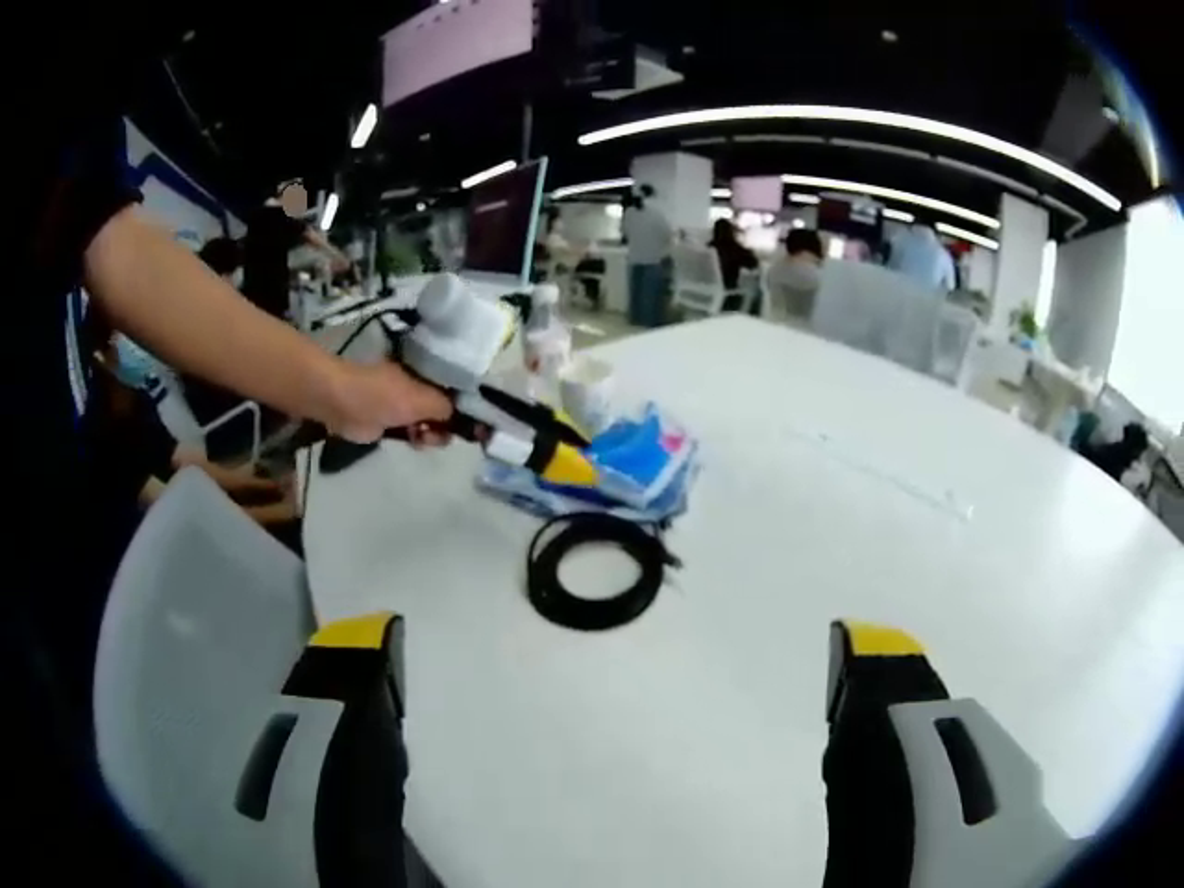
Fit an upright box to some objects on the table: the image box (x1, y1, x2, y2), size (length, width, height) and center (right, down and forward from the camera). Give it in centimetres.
black coiled cable: [527, 512, 681, 631], [12.1, 10.0, 1.6], [0.2, 9.9, 29.5] cm

